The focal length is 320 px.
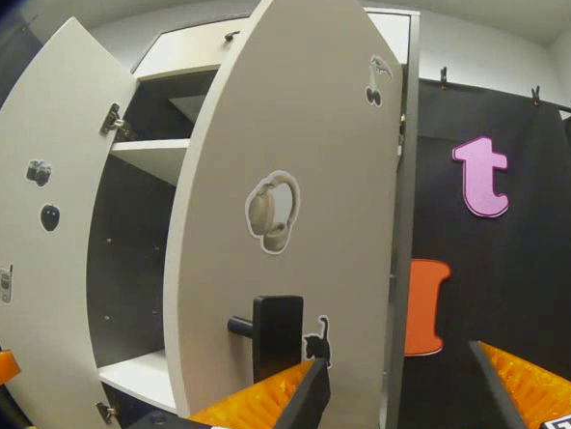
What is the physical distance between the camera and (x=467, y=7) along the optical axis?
1198 mm

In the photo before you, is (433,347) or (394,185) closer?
(394,185)

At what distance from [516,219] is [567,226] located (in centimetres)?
17.9

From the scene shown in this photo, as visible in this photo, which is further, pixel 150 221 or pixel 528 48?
pixel 528 48

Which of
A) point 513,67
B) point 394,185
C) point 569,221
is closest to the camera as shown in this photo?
point 394,185

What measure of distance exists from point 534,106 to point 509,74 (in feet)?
2.289

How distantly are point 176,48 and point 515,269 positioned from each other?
1021 mm

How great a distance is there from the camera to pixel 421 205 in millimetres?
799

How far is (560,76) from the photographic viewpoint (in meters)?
1.074

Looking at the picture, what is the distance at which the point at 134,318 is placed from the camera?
1.905 feet

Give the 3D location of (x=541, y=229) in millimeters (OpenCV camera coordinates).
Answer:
(721, 47, 657)

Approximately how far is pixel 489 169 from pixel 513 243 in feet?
0.857

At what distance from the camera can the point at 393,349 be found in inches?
11.03

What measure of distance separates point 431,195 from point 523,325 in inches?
20.41

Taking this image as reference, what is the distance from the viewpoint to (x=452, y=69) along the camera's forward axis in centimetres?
124.1

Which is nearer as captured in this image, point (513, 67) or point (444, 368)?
point (444, 368)

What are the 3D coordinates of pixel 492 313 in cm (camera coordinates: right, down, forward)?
(55.3, 32.1, 67.1)

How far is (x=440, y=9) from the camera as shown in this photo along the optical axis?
1300mm

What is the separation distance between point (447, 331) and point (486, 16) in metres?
1.952

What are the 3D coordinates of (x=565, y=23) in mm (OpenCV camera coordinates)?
(1460, -1350, 891)

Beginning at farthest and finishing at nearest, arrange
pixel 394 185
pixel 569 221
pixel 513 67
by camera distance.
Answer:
1. pixel 513 67
2. pixel 569 221
3. pixel 394 185

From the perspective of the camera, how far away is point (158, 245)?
0.682 m

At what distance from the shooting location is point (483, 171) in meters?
0.754
